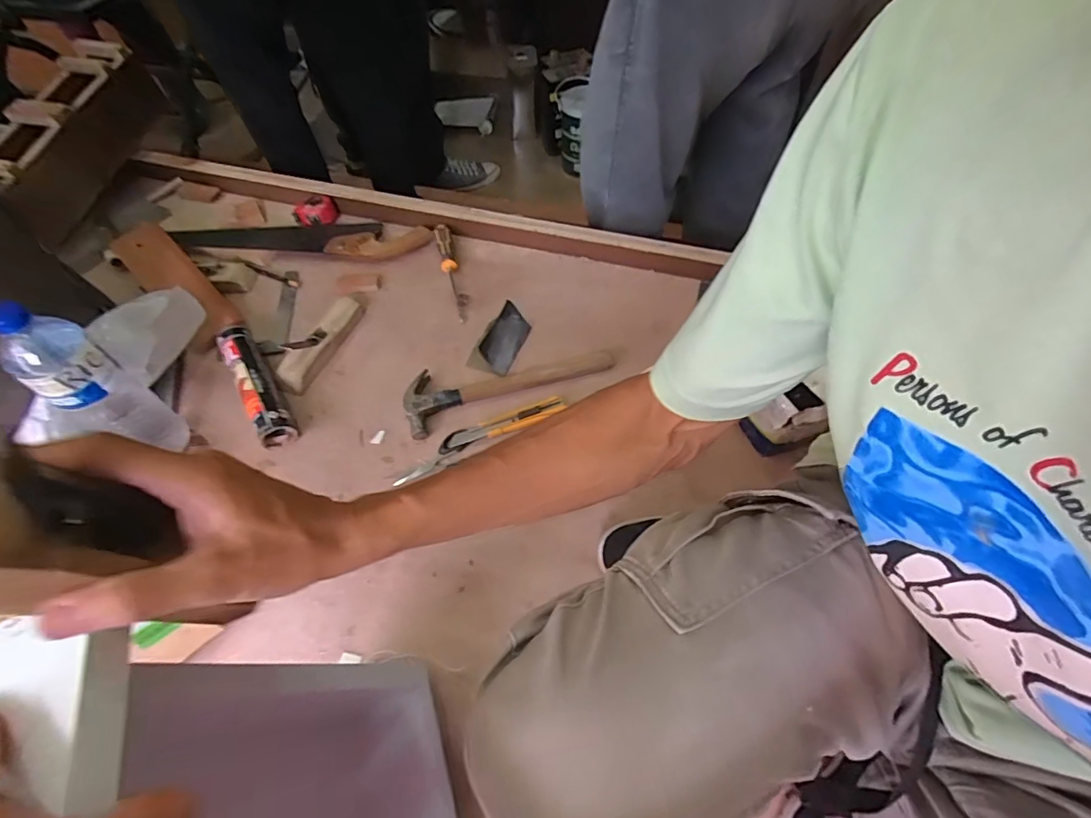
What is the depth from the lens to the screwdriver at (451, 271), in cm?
93.0
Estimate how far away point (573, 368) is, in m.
0.78
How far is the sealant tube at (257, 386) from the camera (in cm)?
76.4
